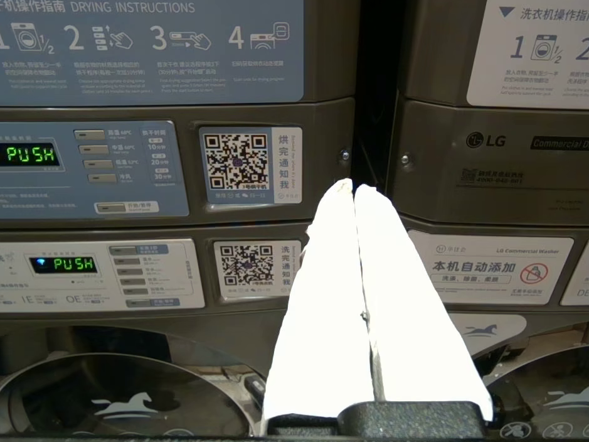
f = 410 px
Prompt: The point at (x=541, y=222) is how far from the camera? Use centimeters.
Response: Estimated at 43.8 centimeters.

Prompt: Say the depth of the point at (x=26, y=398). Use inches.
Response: Looks like 25.7 inches.

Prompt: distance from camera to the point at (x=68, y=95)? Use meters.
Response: Its depth is about 0.370 meters.

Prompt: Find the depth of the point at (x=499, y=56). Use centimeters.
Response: The point at (x=499, y=56) sits about 35.0 centimeters away.

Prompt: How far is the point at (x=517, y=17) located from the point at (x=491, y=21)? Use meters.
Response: The distance is about 0.021 meters.

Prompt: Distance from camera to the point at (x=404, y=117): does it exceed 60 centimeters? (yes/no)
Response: No

